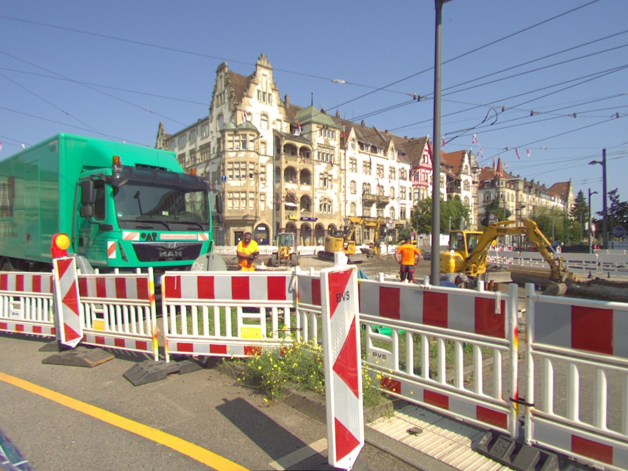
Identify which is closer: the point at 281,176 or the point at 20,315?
the point at 20,315

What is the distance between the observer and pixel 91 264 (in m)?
6.64

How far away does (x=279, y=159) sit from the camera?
5084 centimetres

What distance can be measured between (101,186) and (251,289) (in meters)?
4.00

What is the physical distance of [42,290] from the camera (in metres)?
5.74

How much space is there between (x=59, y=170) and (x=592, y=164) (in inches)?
1519

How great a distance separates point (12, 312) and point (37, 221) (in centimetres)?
210

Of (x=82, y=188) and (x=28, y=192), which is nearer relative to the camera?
(x=82, y=188)

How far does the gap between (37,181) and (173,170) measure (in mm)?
2760

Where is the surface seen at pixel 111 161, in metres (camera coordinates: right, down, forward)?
(-3.73, -1.32, 7.04)

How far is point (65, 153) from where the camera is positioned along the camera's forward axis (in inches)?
291

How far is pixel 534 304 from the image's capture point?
1352 cm

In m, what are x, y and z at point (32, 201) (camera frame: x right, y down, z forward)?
(-6.18, -0.73, 8.36)

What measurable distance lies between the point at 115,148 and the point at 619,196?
40.0 m

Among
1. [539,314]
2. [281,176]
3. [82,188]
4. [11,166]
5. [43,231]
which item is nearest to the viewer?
[82,188]

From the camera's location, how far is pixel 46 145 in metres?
7.61

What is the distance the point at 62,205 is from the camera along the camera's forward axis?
24.2 feet

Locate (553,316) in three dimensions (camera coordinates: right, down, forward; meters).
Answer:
(6.59, 2.17, 11.09)

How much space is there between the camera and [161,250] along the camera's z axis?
14.2ft

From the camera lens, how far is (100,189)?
735cm

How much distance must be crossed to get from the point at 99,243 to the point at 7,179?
18.5ft

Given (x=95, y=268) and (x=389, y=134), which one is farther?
(x=95, y=268)

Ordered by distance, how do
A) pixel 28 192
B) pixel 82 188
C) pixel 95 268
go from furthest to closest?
pixel 28 192 > pixel 82 188 > pixel 95 268
